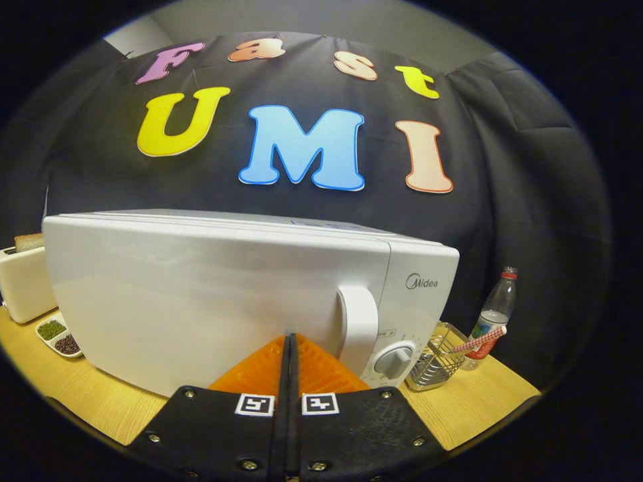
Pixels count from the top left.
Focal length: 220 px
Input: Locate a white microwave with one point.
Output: x=234, y=295
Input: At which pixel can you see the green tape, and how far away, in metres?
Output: Green tape not visible
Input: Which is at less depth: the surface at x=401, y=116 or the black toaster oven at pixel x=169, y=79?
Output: No black toaster oven in view
